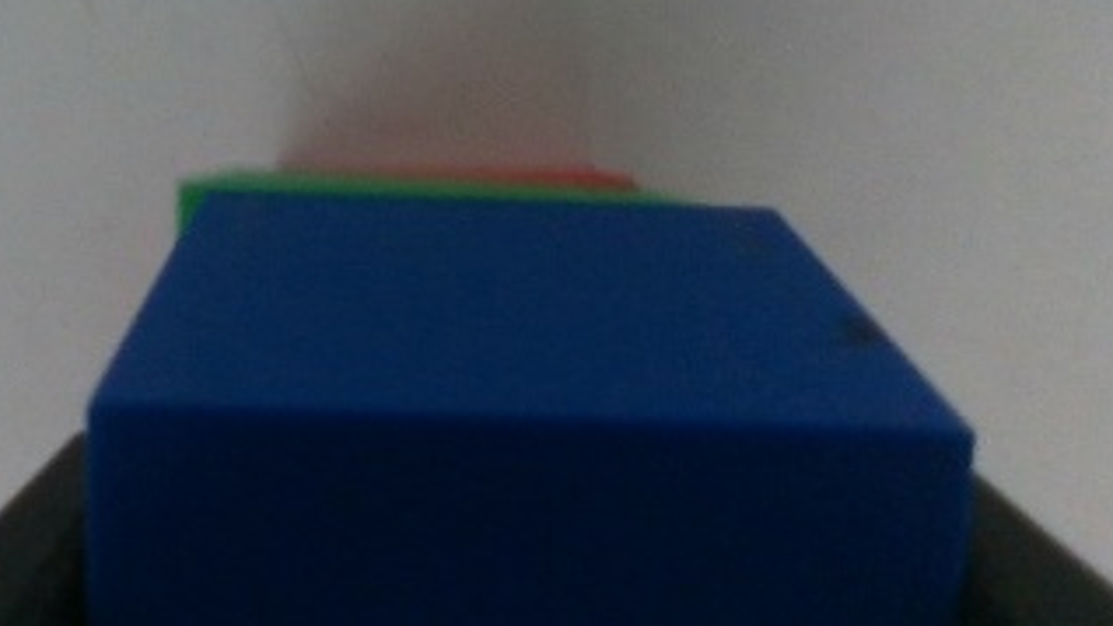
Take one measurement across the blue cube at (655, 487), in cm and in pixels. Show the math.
Real size ≈ 5.6 cm
Edges: (89, 487), (967, 487)
Size in the image = 967 - 89 = 878 px
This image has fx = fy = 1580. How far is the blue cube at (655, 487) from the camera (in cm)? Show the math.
Depth = focal length · real size / size in the image = 1580 · 5.6 / 878 = 10.1 cm
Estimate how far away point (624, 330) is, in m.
0.12
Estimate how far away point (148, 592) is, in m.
0.10
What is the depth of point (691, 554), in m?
0.10
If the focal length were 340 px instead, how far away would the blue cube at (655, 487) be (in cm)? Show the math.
Depth = focal length · real size / size in the image = 340 · 5.6 / 878 = 2.2 cm
